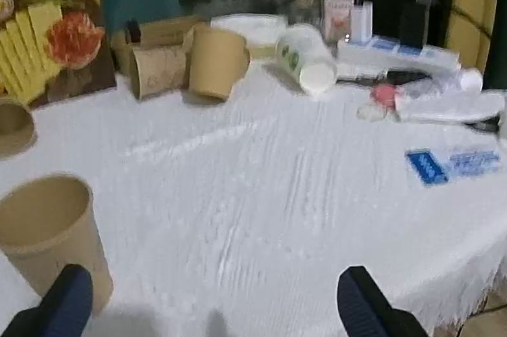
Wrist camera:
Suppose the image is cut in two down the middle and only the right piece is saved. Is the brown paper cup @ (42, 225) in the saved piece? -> no
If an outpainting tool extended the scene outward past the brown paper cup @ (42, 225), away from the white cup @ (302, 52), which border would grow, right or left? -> left
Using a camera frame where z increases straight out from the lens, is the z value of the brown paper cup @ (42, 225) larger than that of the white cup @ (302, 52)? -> no
